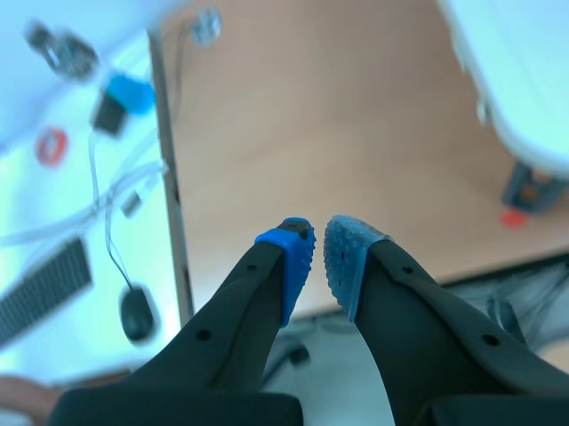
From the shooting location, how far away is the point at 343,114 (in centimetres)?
53.1

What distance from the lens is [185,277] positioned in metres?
0.614

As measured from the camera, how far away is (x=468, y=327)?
67 mm

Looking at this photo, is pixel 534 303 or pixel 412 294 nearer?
pixel 412 294

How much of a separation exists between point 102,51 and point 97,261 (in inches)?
19.70

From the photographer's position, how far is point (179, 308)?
590 mm

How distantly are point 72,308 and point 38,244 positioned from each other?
20.7cm

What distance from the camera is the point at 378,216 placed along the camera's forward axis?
1.573 ft

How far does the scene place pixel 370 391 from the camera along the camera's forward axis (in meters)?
1.065

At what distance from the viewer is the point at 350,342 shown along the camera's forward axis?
112.0cm

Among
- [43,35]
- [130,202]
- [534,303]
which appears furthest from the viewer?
[130,202]

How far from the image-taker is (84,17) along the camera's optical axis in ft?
2.400

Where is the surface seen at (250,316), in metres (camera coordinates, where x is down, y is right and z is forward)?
(0.021, -0.008, 0.077)

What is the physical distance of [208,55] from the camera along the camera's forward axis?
2.258 ft

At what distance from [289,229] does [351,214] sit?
392 mm

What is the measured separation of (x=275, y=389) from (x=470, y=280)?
97.7cm

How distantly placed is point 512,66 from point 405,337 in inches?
9.26

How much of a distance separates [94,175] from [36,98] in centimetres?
34.9

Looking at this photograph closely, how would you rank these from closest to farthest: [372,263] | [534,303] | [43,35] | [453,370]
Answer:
[453,370], [372,263], [534,303], [43,35]

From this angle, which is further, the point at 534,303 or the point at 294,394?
the point at 294,394

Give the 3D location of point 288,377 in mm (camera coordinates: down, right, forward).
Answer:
(542, 4, 1192)

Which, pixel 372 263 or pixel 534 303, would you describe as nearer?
pixel 372 263

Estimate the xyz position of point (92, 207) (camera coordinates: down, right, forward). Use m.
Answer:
(-0.027, -0.415, 0.741)
